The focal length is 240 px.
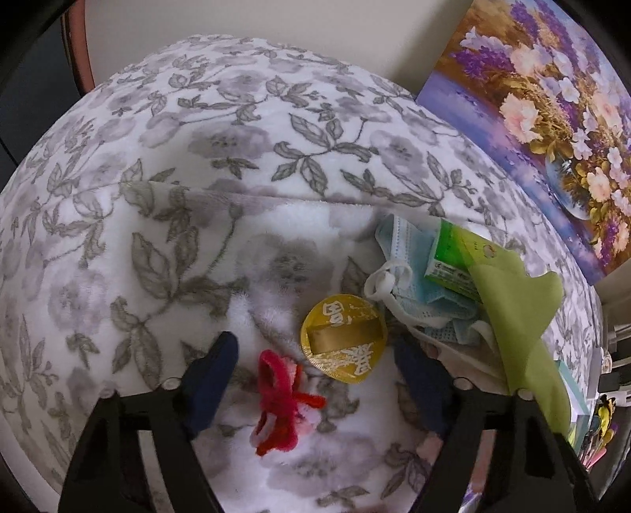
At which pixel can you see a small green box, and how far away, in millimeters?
(450, 257), 120 millimeters

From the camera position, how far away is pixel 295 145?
19.7 centimetres

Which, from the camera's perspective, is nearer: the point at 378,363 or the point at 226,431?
the point at 226,431

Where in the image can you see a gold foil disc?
[343,339]

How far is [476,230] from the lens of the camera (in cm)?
19.2

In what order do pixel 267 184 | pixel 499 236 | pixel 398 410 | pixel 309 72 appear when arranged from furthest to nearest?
pixel 309 72, pixel 499 236, pixel 267 184, pixel 398 410

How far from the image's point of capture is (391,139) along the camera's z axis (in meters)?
0.23

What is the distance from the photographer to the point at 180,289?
0.14m

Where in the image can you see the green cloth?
[517, 315]

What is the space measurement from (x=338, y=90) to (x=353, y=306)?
274mm

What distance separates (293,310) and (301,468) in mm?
105

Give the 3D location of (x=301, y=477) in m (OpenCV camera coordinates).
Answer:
(-0.008, 0.131, 0.113)

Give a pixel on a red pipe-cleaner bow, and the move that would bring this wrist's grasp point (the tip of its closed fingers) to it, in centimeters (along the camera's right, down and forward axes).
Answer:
[280, 399], offset (-1.7, 3.0, -2.1)

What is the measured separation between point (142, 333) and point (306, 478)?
141mm

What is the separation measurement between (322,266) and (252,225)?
55mm

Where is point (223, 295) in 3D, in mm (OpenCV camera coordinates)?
(-57, 15, 143)

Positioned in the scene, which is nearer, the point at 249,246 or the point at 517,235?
the point at 249,246

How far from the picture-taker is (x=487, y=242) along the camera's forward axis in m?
0.13

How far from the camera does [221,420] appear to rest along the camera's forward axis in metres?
0.12

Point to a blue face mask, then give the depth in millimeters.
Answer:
[406,252], 138 millimeters

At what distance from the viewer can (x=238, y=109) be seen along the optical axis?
0.665 feet

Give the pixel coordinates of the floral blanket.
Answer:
(236, 157)

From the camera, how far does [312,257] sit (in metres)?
0.16
